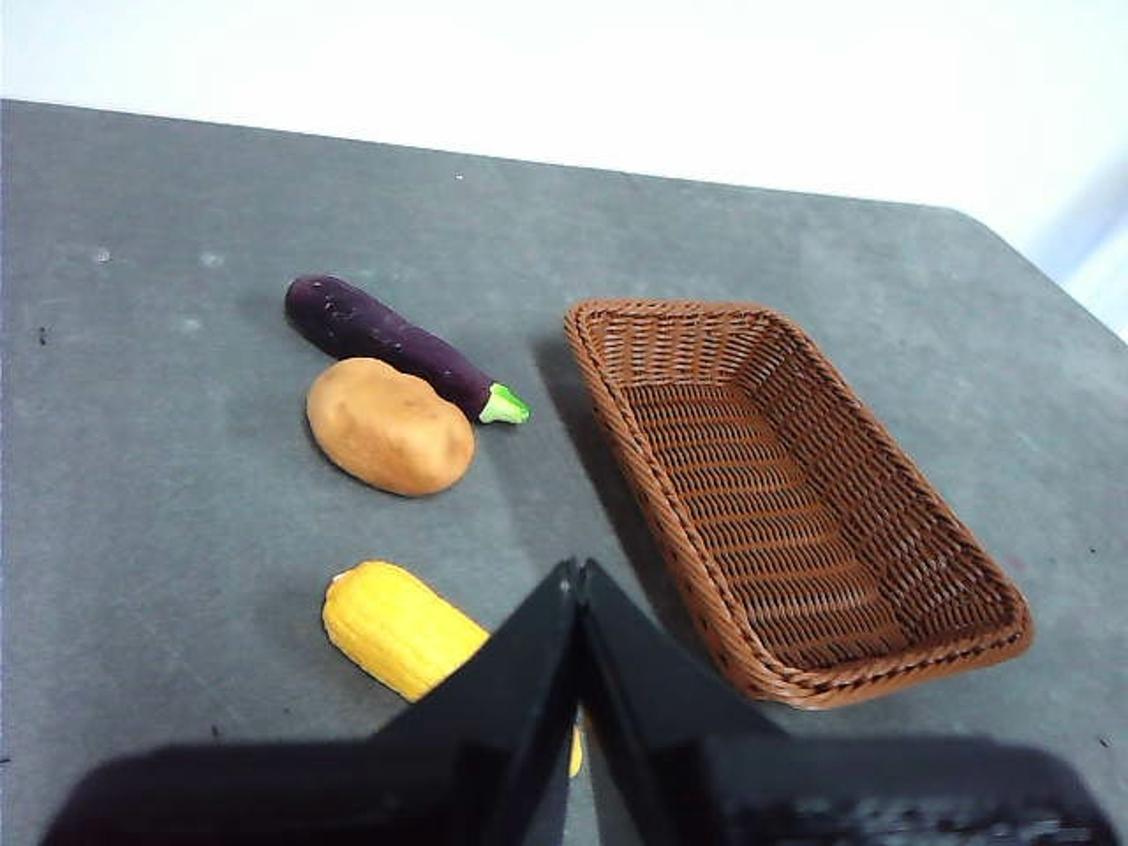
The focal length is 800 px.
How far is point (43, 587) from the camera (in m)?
0.349
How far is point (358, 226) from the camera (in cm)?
63.3
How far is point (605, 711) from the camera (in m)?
0.096
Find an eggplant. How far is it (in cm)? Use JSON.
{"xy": [339, 318], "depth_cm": 49.5}
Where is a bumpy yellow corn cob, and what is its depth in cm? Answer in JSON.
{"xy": [409, 638], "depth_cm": 34.4}
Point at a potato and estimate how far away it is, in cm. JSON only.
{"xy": [381, 423], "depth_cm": 41.3}
